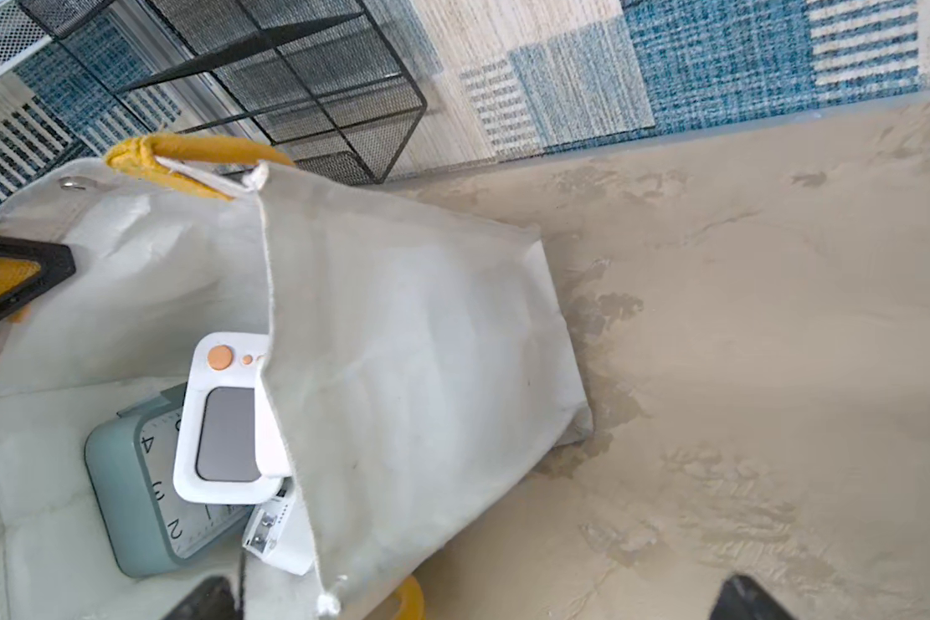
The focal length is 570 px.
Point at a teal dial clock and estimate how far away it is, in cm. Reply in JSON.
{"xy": [136, 492], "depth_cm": 35.2}
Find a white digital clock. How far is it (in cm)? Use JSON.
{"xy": [225, 431], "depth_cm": 35.2}
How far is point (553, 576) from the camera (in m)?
0.328
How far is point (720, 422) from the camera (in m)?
0.337
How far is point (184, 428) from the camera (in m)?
0.351
